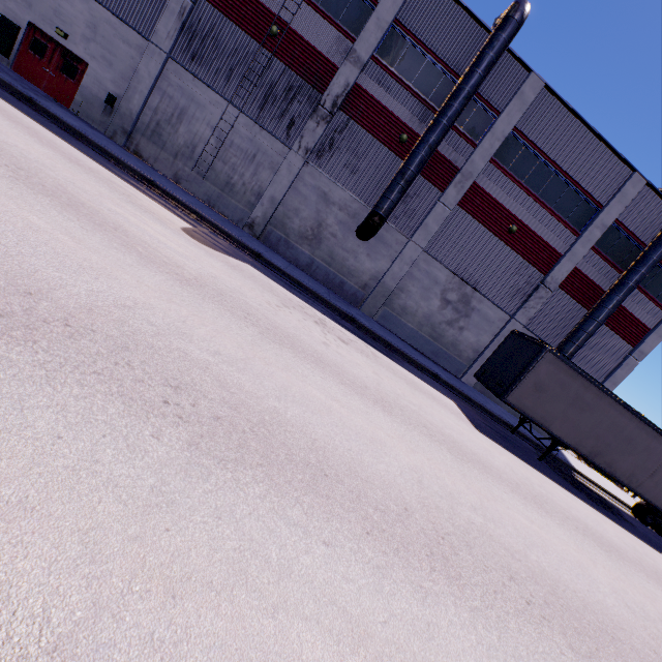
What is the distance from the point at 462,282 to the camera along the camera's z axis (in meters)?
19.6

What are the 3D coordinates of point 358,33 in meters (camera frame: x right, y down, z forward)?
(1.35, -14.67, 16.33)

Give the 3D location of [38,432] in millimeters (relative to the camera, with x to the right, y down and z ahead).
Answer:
(-1995, 696, 2260)

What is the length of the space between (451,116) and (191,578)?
19077 millimetres

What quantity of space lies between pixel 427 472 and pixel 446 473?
0.75 meters

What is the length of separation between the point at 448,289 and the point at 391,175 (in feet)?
23.7

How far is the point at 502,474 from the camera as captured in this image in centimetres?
871

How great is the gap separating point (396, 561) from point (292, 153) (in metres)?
18.3

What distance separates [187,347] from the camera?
4.44 metres

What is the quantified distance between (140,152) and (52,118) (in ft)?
15.7

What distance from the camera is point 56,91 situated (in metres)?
16.5

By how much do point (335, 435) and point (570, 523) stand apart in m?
8.05

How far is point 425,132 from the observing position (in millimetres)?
15977

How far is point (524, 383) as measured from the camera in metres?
13.2

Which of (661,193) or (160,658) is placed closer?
(160,658)

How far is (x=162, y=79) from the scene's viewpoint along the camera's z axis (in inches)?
646

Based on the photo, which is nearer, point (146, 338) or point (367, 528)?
point (367, 528)

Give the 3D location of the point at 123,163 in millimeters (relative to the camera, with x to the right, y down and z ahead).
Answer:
(-8233, -6632, 13141)

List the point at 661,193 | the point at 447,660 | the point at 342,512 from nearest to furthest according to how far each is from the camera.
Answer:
1. the point at 447,660
2. the point at 342,512
3. the point at 661,193

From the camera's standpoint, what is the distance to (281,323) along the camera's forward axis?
8.18 metres

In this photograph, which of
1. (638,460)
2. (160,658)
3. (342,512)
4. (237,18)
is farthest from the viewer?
(237,18)

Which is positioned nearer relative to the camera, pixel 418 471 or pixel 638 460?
pixel 418 471

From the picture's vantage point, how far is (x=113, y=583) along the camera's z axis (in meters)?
1.81
